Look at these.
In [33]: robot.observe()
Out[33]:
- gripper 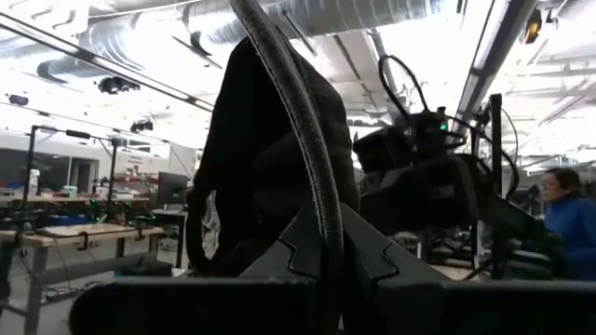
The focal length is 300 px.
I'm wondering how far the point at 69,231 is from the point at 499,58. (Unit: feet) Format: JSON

{"estimate_ft": 12.6}

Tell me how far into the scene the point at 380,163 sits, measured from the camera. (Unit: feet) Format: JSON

{"estimate_ft": 1.1}

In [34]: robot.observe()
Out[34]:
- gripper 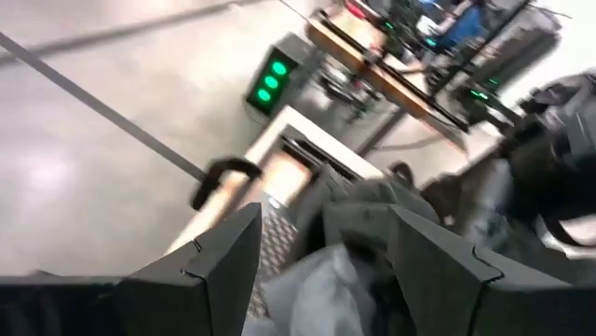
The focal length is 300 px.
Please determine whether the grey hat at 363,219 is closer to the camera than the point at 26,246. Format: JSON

{"estimate": true}

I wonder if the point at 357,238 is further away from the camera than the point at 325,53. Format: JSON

{"estimate": false}

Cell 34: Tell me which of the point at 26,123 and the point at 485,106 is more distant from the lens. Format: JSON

{"estimate": "point at 485,106"}

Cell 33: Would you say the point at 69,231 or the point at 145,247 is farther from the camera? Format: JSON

{"estimate": "point at 145,247"}

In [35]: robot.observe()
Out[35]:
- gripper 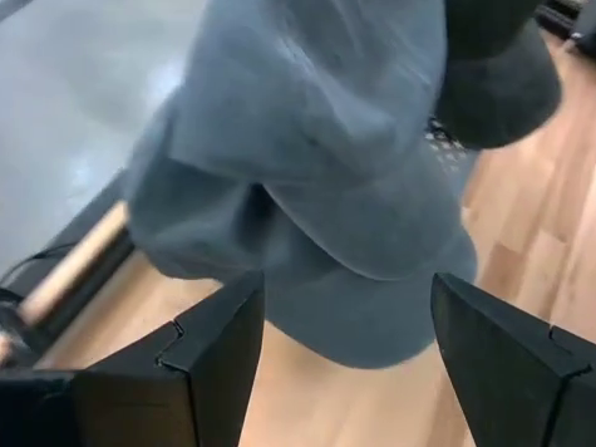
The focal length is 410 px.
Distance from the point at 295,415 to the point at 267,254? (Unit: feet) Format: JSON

{"estimate_ft": 0.6}

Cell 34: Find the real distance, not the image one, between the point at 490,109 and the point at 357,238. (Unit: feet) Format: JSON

{"estimate_ft": 5.8}

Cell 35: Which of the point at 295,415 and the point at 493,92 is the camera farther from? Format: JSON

{"estimate": "point at 295,415"}

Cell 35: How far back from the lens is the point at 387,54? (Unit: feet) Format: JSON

{"estimate_ft": 0.7}

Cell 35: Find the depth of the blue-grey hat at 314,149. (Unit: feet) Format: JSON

{"estimate_ft": 0.6}

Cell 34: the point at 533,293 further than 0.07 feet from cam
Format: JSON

{"estimate": true}

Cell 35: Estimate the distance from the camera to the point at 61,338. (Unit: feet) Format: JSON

{"estimate_ft": 1.2}

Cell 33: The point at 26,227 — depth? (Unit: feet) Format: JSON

{"estimate_ft": 9.0}

